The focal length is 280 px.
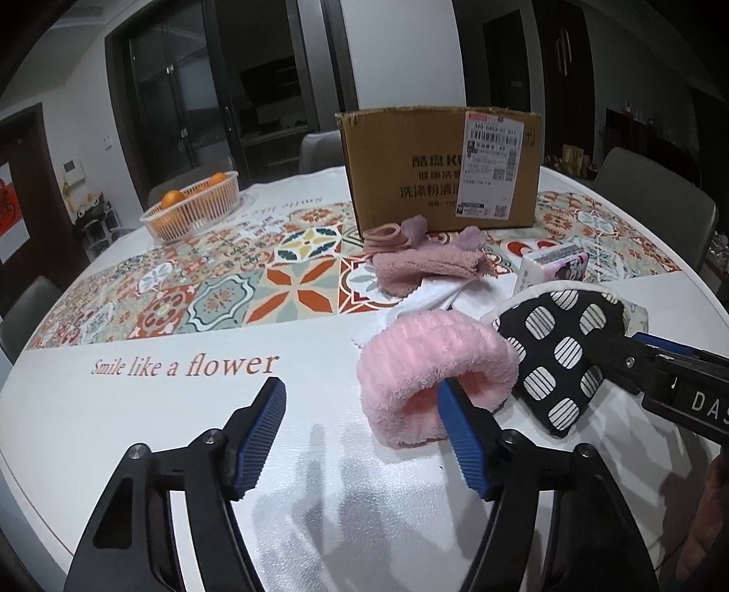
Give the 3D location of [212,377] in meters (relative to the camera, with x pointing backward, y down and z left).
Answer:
(-0.199, 0.055, 0.121)

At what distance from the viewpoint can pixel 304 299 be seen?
0.847 ft

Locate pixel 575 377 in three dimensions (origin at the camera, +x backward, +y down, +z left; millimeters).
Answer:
(-118, 37, -118)

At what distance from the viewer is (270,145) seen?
9.429 feet

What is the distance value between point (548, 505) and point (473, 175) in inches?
12.12

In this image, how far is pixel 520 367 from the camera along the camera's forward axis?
13.8 cm

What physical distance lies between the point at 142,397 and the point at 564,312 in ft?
1.08

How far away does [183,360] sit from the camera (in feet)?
0.71

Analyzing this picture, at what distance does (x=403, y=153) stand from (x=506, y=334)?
0.689ft

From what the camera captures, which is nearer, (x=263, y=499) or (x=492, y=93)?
(x=263, y=499)

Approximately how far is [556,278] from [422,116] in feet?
0.65

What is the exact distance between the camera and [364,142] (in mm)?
246

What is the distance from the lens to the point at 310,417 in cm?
16.6

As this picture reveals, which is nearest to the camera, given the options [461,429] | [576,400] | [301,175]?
[461,429]

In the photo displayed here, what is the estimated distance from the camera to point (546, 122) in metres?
1.67

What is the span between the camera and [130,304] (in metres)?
0.32

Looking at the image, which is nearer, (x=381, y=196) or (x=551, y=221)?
(x=381, y=196)

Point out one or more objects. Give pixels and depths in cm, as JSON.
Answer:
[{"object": "white round table", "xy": [137, 410], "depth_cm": 17.6}, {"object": "fluffy pink headband", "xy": [433, 364], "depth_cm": 11.6}]
